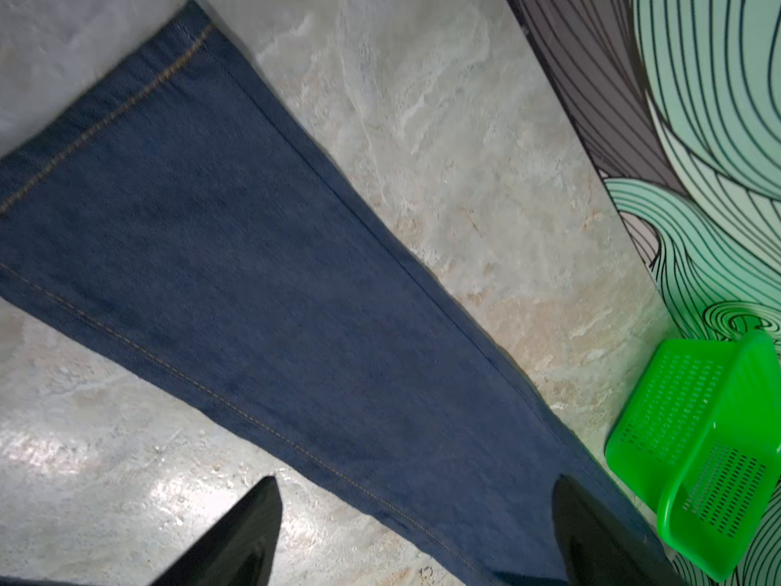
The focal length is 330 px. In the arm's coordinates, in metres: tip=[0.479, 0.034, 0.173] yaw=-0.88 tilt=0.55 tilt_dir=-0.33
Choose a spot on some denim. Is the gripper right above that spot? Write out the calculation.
Denim: pixel (171, 226)
Where the gripper would land: (307, 337)
Gap right in the picture ~ -0.071 m
Gap up in the picture ~ 0.073 m
Picture right, in the arm's axes = (cos(yaw), sin(yaw)) = (cos(-0.88), sin(-0.88)) = (0.637, -0.771)
Picture up, in the arm's axes = (-sin(yaw), cos(yaw)) = (0.771, 0.637)
Move = gap right * picture right + gap up * picture up = -0.071 * (0.637, -0.771) + 0.073 * (0.771, 0.637) = (0.011, 0.101) m
Target = tip + move = (0.479, 0.034) + (0.011, 0.101) = (0.490, 0.135) m
Length of the move = sqrt(0.011**2 + 0.101**2) = 0.102 m
Lined up (within 0.02 m)? 0.102 >= 0.02, so no
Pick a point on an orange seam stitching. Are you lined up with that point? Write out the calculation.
Orange seam stitching: pixel (184, 57)
Where the gripper would land: (307, 337)
Gap right in the picture ~ -0.055 m
Gap up in the picture ~ 0.155 m
Picture right, in the arm's axes = (cos(yaw), sin(yaw)) = (cos(-0.88), sin(-0.88)) = (0.637, -0.771)
Picture up, in the arm's axes = (-sin(yaw), cos(yaw)) = (0.771, 0.637)
Move = gap right * picture right + gap up * picture up = -0.055 * (0.637, -0.771) + 0.155 * (0.771, 0.637) = (0.084, 0.141) m
Target = tip + move = (0.479, 0.034) + (0.084, 0.141) = (0.563, 0.175) m
Length of the move = sqrt(0.084**2 + 0.141**2) = 0.164 m
Lined up (within 0.02 m)? 0.164 >= 0.02, so no
